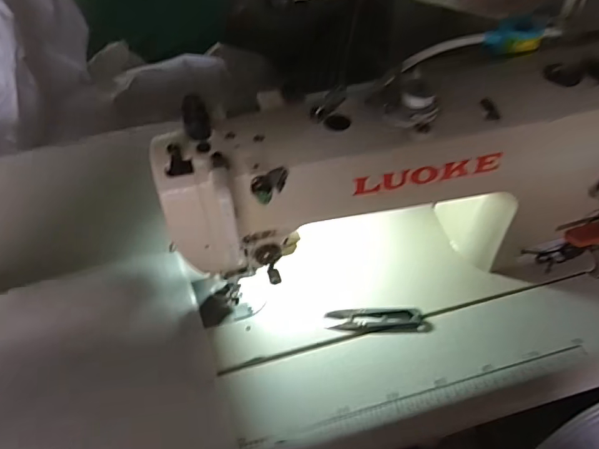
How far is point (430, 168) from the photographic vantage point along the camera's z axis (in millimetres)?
396

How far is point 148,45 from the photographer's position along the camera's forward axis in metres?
2.310

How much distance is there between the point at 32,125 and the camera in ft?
3.561

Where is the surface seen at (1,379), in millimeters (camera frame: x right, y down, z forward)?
(-303, 158, 482)

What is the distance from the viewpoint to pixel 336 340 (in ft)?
1.659

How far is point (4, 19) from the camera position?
3.424ft

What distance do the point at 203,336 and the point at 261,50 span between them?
2.024 meters

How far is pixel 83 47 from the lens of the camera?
1419mm

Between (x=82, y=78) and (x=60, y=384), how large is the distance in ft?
3.787

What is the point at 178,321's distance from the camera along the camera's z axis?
520mm

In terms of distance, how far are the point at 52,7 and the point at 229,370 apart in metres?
1.290

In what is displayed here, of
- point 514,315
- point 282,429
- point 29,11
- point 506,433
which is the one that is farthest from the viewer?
point 29,11

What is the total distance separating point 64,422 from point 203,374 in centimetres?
14.1

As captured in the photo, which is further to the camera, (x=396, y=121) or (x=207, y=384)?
(x=207, y=384)

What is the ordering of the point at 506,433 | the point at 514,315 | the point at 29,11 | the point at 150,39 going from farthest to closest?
1. the point at 150,39
2. the point at 29,11
3. the point at 506,433
4. the point at 514,315

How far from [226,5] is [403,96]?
2481 mm

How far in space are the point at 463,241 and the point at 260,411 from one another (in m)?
0.300

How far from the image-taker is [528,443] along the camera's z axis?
37.68 inches

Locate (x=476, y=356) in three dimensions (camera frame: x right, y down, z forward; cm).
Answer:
(18.1, 13.6, 49.3)

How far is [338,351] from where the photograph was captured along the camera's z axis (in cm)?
49.7

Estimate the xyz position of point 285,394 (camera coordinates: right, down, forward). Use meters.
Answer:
(-0.014, 0.167, 0.468)

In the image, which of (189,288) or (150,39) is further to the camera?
(150,39)

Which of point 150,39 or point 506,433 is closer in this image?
point 506,433
